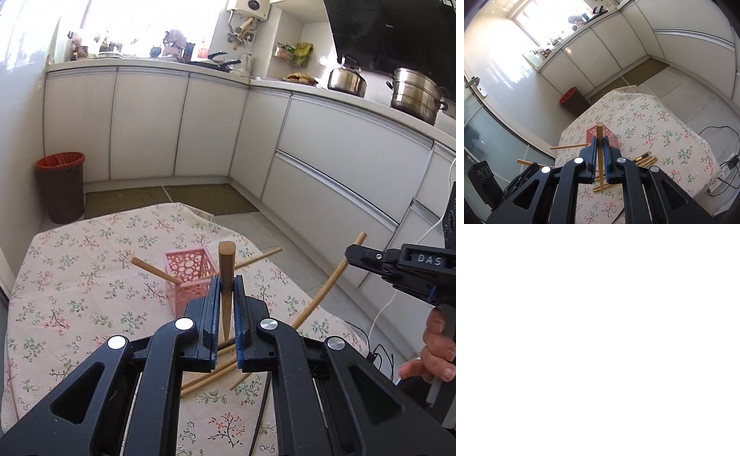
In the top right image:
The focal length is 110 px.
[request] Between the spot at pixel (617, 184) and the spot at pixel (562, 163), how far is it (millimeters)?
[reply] Approx. 343 mm
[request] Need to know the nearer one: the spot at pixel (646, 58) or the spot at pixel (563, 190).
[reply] The spot at pixel (563, 190)
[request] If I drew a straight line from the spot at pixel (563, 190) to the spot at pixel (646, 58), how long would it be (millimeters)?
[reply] Approx. 1453 mm
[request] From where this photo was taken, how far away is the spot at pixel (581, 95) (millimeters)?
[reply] Approx. 1168 mm
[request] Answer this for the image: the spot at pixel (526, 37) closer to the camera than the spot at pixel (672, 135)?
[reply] No
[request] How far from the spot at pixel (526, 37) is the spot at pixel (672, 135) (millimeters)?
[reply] Approx. 2211 mm
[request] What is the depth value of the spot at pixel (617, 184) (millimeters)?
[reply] Approx. 275 mm
